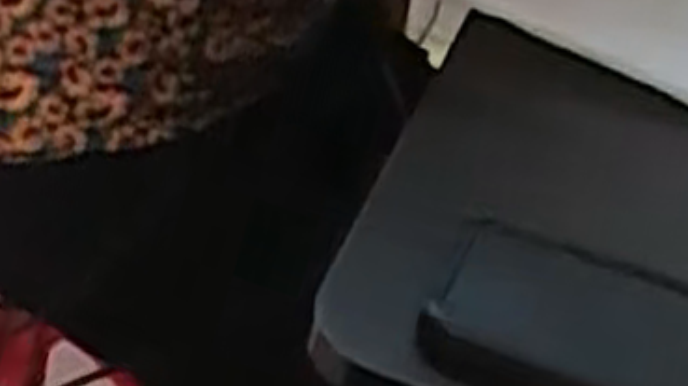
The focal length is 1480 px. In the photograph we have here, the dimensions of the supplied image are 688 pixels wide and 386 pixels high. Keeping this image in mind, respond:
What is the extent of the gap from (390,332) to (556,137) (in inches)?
7.61

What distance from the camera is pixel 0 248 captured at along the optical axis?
2.905 ft

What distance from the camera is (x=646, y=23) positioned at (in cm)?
69.3

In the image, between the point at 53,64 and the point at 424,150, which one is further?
the point at 53,64

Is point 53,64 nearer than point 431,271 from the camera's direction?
No

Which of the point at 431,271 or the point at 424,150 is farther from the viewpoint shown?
the point at 424,150

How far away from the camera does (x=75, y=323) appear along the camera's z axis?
0.891 m

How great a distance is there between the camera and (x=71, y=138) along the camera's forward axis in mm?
898

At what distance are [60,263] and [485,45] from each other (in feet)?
0.948

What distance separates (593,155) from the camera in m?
0.658

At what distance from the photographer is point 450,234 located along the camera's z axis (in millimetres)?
532

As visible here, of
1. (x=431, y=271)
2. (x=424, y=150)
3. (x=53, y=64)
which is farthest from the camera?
(x=53, y=64)

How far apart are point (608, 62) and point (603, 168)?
2.08 inches

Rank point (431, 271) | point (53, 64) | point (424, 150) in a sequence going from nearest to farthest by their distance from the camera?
point (431, 271) → point (424, 150) → point (53, 64)

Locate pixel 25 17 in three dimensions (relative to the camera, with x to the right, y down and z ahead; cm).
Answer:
(-19.1, -10.5, 88.0)

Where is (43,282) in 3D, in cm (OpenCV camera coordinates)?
(-17.9, 5.3, 87.4)

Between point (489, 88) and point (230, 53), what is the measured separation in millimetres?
292

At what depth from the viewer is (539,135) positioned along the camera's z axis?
66.6cm

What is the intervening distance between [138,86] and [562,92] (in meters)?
0.314

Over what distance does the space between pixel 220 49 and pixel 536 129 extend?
0.319 m

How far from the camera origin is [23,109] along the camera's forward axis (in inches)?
35.62

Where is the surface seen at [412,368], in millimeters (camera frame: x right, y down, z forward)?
(23, 58, 492)

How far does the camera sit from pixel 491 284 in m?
0.525
